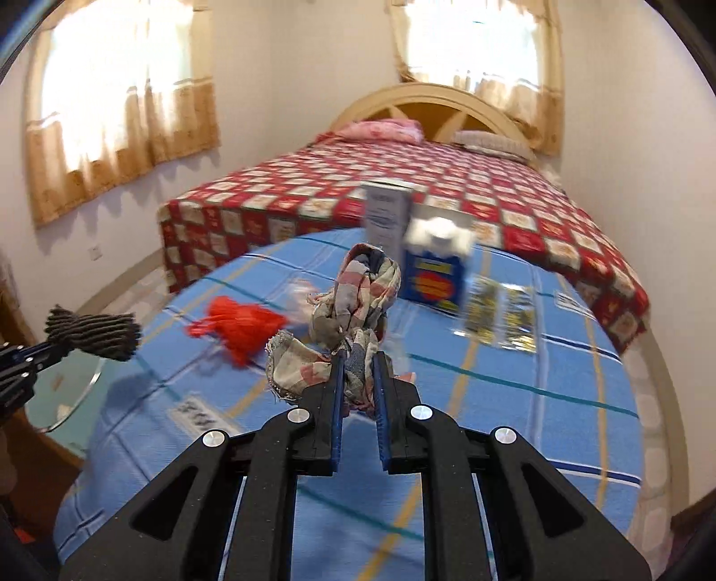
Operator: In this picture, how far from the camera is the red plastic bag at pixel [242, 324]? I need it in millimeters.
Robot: 237 millimeters
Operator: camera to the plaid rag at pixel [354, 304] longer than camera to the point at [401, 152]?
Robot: no
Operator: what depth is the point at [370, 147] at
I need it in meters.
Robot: 1.619 meters
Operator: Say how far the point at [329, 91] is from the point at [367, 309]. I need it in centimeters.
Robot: 281.3 centimeters
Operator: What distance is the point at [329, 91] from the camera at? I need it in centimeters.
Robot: 214.0 centimeters
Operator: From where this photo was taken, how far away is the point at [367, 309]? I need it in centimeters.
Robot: 13.5 centimeters
